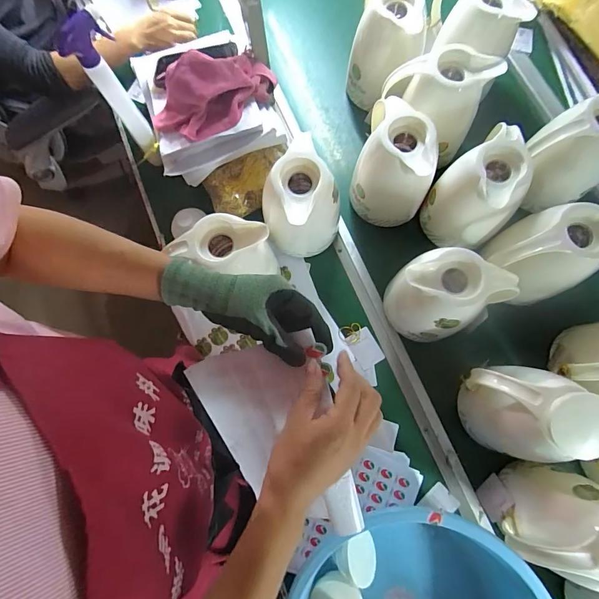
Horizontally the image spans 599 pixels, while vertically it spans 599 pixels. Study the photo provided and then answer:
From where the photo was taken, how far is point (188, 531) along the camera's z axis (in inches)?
12.68

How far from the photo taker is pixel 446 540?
0.599 meters

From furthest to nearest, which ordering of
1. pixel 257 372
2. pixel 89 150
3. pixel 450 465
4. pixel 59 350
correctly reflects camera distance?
pixel 89 150 > pixel 450 465 > pixel 257 372 > pixel 59 350

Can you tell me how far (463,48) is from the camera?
61.2 cm

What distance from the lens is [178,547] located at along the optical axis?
30.4cm

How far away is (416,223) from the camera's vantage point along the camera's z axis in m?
0.746

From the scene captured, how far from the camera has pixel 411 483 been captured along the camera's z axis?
63.6cm

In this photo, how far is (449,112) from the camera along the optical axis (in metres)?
0.631

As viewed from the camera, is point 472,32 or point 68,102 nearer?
point 472,32

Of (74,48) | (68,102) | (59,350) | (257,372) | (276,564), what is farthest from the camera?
(68,102)

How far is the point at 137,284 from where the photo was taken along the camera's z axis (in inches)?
14.65

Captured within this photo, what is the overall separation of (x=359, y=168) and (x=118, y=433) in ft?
1.916

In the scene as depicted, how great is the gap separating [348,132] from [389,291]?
400 millimetres

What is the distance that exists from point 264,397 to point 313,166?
37.0 cm

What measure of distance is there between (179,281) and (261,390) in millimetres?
148

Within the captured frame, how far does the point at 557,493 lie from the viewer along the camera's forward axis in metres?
0.513

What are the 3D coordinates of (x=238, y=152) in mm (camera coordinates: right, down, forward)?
(-119, -284, 696)

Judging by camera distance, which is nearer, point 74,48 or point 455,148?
point 74,48

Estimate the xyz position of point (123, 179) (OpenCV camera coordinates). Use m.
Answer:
(-0.701, -0.478, 1.430)

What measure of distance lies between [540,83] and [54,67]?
1084 millimetres

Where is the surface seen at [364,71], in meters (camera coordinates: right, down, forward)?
(0.133, -0.465, 0.733)

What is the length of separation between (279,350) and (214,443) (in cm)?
16.0

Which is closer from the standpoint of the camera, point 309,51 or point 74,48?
point 74,48
